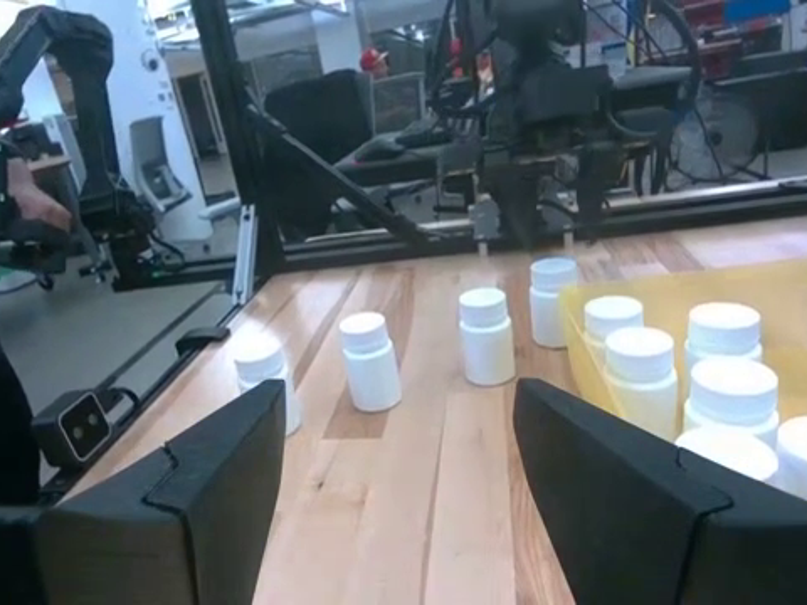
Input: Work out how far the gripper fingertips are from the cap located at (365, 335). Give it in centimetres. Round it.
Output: Around 30 cm.
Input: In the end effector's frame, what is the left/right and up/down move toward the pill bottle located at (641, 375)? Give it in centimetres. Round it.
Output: Right 16 cm / down 9 cm.
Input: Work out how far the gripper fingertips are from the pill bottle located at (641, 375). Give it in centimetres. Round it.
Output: Around 26 cm.
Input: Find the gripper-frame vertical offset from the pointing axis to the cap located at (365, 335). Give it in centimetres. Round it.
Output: Down 11 cm.
